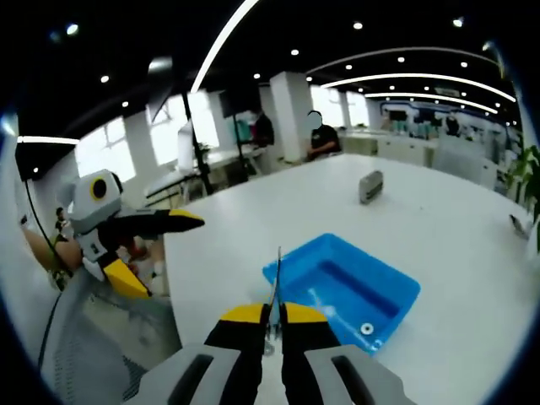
The 3D distance between the spot at pixel x=328, y=249 and the spot at pixel x=311, y=158 comes to 2.127m.
The 3D distance between the spot at pixel x=185, y=186 and the spot at pixel x=245, y=290 comes to 2.111m.
The 3D distance between the spot at pixel x=328, y=203 and the spot at pixel x=399, y=202 comes to 0.216m.
Looking at the spot at pixel x=328, y=203 and the spot at pixel x=245, y=290, the camera sits closer to the spot at pixel x=245, y=290.
In this photo, of the spot at pixel x=399, y=202 and the spot at pixel x=311, y=158, the more distant one is the spot at pixel x=311, y=158.
Of the two, the spot at pixel x=328, y=249 and the spot at pixel x=185, y=186, the one nearest the camera is the spot at pixel x=328, y=249.
From where the picture was taken, the spot at pixel x=295, y=121 is about 3.442m away.
